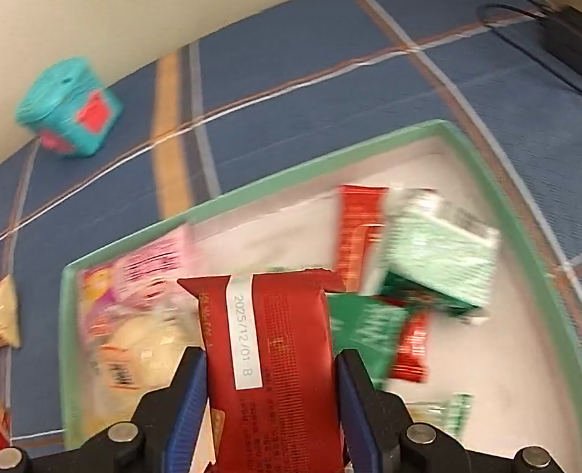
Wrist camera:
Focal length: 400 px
dist the dark red snack packet at pixel (x=270, y=374) to the tray at pixel (x=528, y=379) (centimeters): 15.1
the spot at (x=456, y=8) to the spot at (x=474, y=13) dist (centimeters): 1.9
the spot at (x=474, y=13) camera distance (centimeters): 31.8
the tray at pixel (x=528, y=379) or the dark red snack packet at pixel (x=270, y=374) farther away: tray
estimated depth of the spot at (x=331, y=411) (centimeters): 10.7
depth of the spot at (x=460, y=388) (centimeters): 18.4
camera-to-spot at (x=547, y=100) distance (centimeters): 25.1
